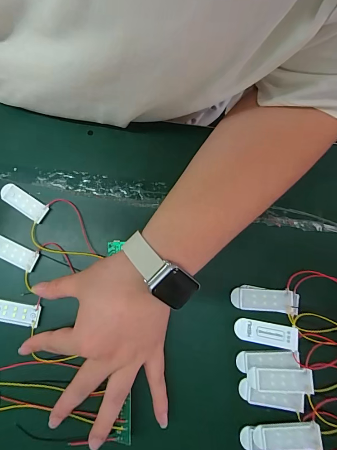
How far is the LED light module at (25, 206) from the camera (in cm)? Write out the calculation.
Opposite edges: (2, 187), (44, 216)
Real size: about 5.7 cm
Size in the image = sqrt((44 - 2)^2 + (216 - 187)^2) = 51 px
Focal length: about 290 px
Distance from the camera = focal length * real size / size in the image = 290 * 5.7 / 51 = 32.4 cm
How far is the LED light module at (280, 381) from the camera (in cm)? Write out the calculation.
Opposite edges: (247, 380), (313, 380)
Real size: about 6.2 cm
Size in the image = 313 - 247 = 66 px
Distance from the camera = focal length * real size / size in the image = 290 * 6.2 / 66 = 27.2 cm
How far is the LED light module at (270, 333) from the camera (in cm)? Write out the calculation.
Opposite edges: (233, 326), (298, 340)
Real size: about 6.4 cm
Size in the image = sqrt((298 - 233)^2 + (340 - 326)^2) = 66 px
Distance from the camera = focal length * real size / size in the image = 290 * 6.4 / 66 = 28.1 cm
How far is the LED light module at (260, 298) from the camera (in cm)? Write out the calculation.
Opposite edges: (230, 296), (298, 303)
Real size: about 6.8 cm
Size in the image = sqrt((298 - 230)^2 + (303 - 296)^2) = 68 px
Distance from the camera = focal length * real size / size in the image = 290 * 6.8 / 68 = 29.0 cm
